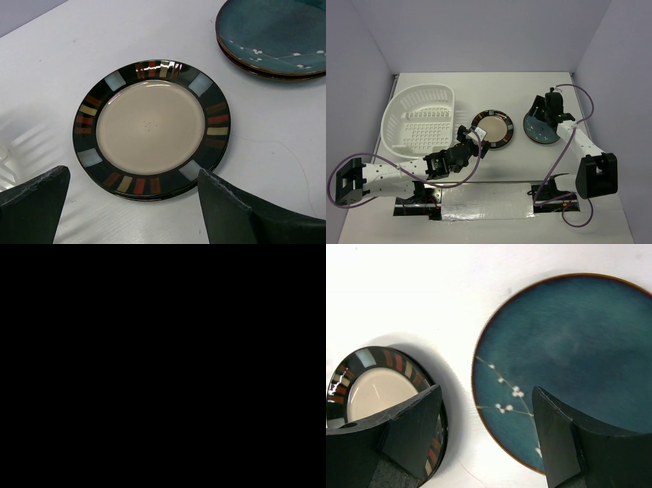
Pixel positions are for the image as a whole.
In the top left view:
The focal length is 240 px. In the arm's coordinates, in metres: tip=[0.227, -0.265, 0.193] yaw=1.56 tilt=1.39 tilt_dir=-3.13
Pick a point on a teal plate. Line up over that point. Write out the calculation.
Teal plate: at (277, 36)
Spot straight below the gripper: (156, 226)
Offset right in the image ≈ 0.213 m
Offset up in the image ≈ 0.295 m
Image right, in the arm's axes = (cos(yaw), sin(yaw)) = (cos(1.56), sin(1.56)) = (0.011, 1.000)
Image up, in the arm's axes = (-sin(yaw), cos(yaw)) = (-1.000, 0.011)
Move = offset right * image right + offset up * image up = 0.213 * (0.011, 1.000) + 0.295 * (-1.000, 0.011) = (-0.293, 0.216) m
Target = tip + move = (0.227, -0.265) + (-0.293, 0.216) = (-0.066, -0.049) m
Length of the move = sqrt((-0.293)^2 + 0.216^2) = 0.364 m
Lined up before moving (within 0.02 m)? 0.364 >= 0.02, so no
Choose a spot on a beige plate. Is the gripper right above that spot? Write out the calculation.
Beige plate: at (151, 127)
Spot straight below the gripper: (156, 226)
Offset right in the image ≈ -0.002 m
Offset up in the image ≈ 0.137 m
Image right, in the arm's axes = (cos(yaw), sin(yaw)) = (cos(1.56), sin(1.56)) = (0.011, 1.000)
Image up, in the arm's axes = (-sin(yaw), cos(yaw)) = (-1.000, 0.011)
Move = offset right * image right + offset up * image up = -0.002 * (0.011, 1.000) + 0.137 * (-1.000, 0.011) = (-0.137, 0.000) m
Target = tip + move = (0.227, -0.265) + (-0.137, 0.000) = (0.090, -0.265) m
Length of the move = sqrt((-0.137)^2 + 0.000^2) = 0.137 m
Lined up (within 0.02 m)? 0.137 >= 0.02, so no
